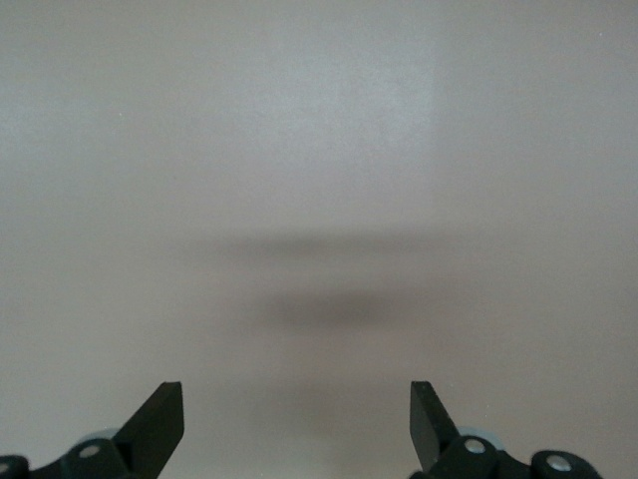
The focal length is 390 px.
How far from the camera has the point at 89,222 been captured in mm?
502

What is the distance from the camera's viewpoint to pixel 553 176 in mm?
465

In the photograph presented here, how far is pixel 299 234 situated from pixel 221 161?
132 mm

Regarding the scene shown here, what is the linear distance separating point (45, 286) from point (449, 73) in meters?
0.59

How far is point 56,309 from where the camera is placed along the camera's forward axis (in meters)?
0.53

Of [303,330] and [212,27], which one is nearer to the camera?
[212,27]

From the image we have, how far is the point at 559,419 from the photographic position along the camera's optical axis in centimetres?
53.0

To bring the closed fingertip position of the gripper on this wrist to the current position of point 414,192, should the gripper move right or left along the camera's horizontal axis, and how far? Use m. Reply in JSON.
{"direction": "right", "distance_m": 0.124}

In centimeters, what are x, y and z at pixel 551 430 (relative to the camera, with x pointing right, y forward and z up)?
(32.0, 53.3, -26.0)

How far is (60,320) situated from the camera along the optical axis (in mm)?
533

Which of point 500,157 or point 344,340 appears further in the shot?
point 344,340

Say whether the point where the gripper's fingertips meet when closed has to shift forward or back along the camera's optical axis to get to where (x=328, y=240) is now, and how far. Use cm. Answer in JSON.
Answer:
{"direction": "forward", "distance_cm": 32.9}

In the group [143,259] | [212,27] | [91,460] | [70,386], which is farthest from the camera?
[70,386]

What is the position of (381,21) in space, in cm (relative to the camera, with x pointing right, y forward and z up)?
(6.8, 43.9, 25.4)

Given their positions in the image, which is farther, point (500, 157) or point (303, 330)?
point (303, 330)

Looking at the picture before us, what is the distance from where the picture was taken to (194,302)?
51.8 cm

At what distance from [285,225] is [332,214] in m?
0.06

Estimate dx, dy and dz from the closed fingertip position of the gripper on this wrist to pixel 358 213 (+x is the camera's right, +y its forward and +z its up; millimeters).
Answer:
(56, 320, 101)

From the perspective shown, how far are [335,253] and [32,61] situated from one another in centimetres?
43.6

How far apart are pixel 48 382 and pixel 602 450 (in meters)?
0.79

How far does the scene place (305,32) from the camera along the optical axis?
44.5 centimetres

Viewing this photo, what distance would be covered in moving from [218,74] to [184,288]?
0.901 ft

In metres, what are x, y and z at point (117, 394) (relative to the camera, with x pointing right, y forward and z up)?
(-0.295, 0.552, -0.217)

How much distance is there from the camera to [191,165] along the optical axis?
1.579 ft

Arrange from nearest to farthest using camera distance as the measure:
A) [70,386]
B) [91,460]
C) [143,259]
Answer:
[91,460] → [143,259] → [70,386]

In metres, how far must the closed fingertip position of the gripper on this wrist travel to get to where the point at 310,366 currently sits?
0.38

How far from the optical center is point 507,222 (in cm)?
47.8
